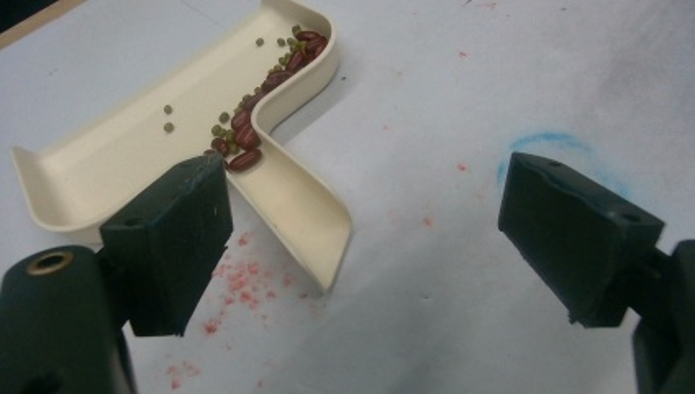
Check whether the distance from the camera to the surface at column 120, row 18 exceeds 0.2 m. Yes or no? yes
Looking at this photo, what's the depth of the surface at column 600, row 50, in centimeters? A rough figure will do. 17 cm
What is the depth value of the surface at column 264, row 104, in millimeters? 168 mm
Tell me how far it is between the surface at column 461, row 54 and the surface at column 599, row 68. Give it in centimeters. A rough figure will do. 6 cm
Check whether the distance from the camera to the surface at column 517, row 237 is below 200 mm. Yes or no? yes
